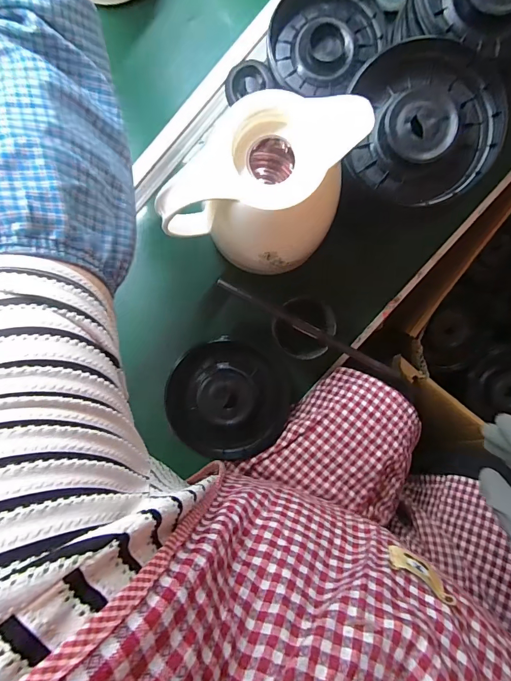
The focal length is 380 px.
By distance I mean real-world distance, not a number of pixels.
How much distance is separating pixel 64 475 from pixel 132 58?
1.820ft

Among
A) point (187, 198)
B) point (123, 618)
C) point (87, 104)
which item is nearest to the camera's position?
point (123, 618)

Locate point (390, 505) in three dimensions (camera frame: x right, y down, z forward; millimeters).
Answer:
(163, 200, 454)

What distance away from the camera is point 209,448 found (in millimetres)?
445

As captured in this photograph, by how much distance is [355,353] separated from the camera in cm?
45.9

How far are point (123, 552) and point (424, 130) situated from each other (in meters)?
0.379

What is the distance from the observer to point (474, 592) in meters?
0.420

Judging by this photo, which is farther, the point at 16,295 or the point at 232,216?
the point at 232,216

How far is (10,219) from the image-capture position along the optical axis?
209 millimetres

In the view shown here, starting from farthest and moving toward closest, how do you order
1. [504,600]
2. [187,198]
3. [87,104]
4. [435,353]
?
[435,353]
[504,600]
[187,198]
[87,104]

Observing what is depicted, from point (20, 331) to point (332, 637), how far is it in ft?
0.724

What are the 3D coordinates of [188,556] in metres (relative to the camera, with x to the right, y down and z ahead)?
(-0.033, 0.107, 0.186)

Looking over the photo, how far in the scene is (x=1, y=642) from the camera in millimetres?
117

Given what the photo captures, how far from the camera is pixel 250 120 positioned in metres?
0.294

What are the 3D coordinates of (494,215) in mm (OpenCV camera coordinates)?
(322, -168, 505)

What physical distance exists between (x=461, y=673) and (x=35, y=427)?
0.254m

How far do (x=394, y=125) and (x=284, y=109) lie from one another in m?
0.107

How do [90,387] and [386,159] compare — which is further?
[386,159]

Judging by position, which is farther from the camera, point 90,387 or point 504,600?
point 504,600

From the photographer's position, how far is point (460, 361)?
640 millimetres

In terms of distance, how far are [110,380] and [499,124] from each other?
0.384m

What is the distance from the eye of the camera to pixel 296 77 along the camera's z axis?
18.34 inches

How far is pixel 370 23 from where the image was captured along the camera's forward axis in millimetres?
456
